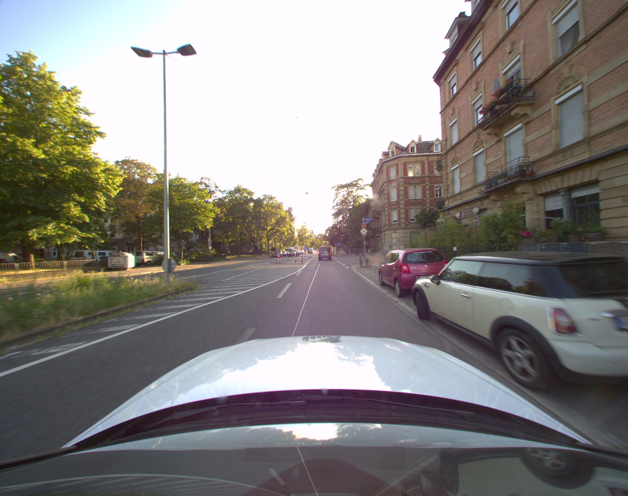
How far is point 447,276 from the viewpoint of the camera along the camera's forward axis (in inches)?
163

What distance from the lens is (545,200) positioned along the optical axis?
11115mm

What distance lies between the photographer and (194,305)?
628 centimetres

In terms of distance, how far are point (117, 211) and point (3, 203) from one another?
877 centimetres

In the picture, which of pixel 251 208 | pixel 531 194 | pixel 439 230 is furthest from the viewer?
pixel 251 208

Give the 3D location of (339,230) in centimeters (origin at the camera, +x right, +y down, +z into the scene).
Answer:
(597, -450, 6603)

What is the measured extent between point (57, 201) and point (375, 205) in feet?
152

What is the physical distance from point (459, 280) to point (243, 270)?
15063 mm

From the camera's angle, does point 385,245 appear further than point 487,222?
Yes

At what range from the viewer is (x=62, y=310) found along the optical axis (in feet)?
15.9

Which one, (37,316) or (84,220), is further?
(84,220)

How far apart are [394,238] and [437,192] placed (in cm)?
959

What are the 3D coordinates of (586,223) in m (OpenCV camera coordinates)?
(9.29, -0.78, 8.14)

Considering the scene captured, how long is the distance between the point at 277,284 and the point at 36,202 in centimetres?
1977

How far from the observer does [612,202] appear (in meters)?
8.26

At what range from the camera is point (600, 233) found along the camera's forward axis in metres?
8.56

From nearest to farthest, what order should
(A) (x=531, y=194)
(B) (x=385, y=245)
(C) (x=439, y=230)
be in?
(A) (x=531, y=194) < (C) (x=439, y=230) < (B) (x=385, y=245)

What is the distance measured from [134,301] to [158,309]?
938 mm

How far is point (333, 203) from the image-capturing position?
5965 centimetres

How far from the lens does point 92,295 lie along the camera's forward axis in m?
6.08

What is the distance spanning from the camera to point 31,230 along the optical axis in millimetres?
15847

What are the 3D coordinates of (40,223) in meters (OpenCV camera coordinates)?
(-19.47, -1.57, 16.45)

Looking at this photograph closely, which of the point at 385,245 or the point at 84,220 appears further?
the point at 385,245
